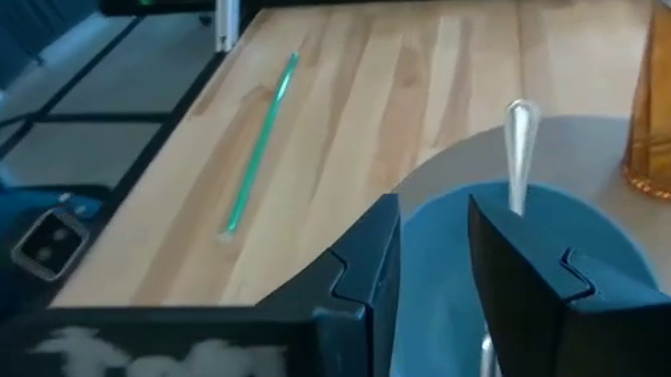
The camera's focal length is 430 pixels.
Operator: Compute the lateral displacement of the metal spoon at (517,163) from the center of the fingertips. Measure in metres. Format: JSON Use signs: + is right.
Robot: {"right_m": 0.06}
